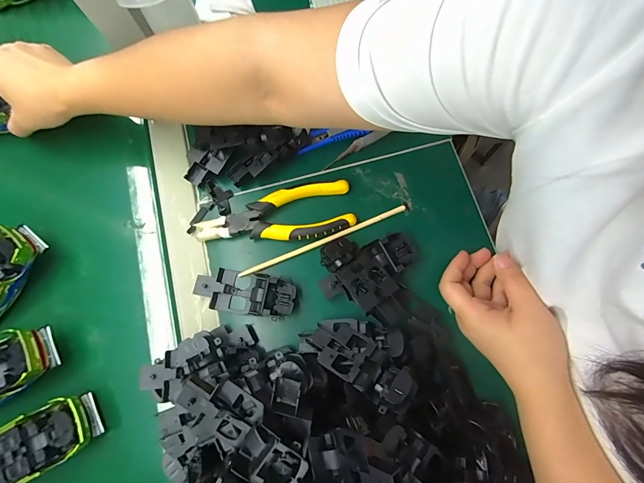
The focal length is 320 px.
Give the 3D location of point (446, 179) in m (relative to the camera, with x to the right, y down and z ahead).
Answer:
(0.141, -0.070, 0.363)

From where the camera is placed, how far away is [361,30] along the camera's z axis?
0.678ft

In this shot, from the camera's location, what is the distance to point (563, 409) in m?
0.24

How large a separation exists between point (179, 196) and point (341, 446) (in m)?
0.30

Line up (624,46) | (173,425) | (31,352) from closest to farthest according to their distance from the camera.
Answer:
(624,46) → (173,425) → (31,352)

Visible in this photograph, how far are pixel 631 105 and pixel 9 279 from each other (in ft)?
1.60

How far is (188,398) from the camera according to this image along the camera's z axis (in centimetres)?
23.1

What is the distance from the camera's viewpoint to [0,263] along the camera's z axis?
32.2cm

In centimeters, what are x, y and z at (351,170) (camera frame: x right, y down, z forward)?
(3.4, -8.1, 36.8)

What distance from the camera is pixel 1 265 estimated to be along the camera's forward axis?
1.058 ft

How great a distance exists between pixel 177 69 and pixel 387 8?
16.3 cm

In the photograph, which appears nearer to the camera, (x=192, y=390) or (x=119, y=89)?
(x=192, y=390)

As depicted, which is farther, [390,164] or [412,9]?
[390,164]

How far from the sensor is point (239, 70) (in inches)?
9.56

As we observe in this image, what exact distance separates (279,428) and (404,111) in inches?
9.48

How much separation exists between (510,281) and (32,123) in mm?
492

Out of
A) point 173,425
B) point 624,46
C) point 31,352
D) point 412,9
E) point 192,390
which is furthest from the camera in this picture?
point 31,352

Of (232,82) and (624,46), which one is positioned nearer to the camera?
(624,46)

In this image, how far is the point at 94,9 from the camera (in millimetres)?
305

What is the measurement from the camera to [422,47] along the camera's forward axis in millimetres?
198

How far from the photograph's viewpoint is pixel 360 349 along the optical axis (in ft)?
0.97

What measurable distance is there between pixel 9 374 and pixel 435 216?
0.44m

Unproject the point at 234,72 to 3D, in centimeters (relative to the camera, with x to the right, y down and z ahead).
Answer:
(-6.6, -12.9, 24.5)
